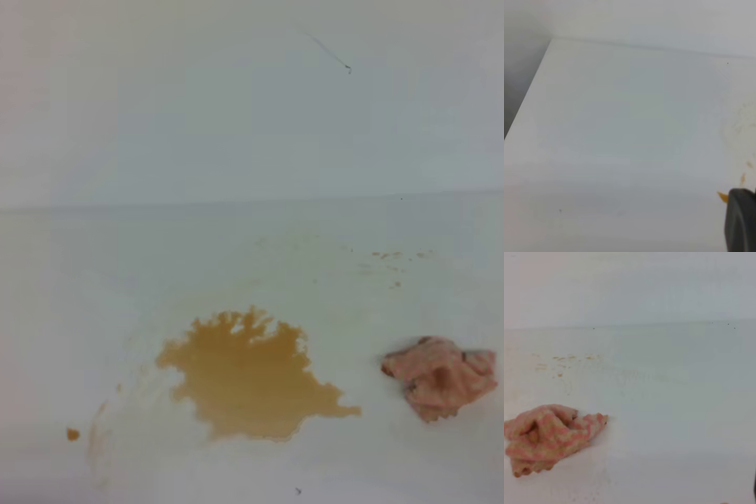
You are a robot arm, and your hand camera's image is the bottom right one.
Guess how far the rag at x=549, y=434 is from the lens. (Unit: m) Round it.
roughly 0.33 m
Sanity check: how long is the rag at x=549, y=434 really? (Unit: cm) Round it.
roughly 11 cm
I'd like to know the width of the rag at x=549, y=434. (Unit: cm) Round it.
roughly 6 cm
